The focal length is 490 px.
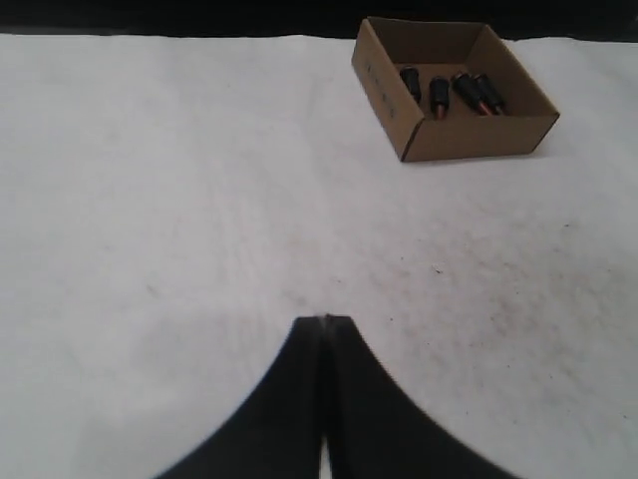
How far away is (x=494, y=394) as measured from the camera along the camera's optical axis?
1.075ft

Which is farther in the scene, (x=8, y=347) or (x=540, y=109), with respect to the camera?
(x=540, y=109)

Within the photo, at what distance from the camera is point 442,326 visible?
13.85 inches

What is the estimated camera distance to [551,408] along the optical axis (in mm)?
330

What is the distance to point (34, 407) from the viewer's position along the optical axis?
267 millimetres

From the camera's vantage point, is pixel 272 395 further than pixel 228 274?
No

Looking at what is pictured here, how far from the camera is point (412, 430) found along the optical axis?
0.072 meters

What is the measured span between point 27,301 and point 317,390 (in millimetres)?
276

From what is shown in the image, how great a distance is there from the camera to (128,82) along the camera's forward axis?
449mm

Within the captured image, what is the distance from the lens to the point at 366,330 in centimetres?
33.7

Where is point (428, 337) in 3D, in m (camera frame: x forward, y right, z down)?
(0.344, 0.075, 0.083)

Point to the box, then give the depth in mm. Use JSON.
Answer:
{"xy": [468, 140], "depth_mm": 452}

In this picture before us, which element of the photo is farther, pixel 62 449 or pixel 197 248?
pixel 197 248

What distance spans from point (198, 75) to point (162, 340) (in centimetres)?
27.4

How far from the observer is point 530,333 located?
364 mm

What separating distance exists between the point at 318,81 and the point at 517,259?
26.1 centimetres

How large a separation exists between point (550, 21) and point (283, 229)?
0.564 meters

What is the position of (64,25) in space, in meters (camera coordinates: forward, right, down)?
(0.492, -0.253, -0.191)
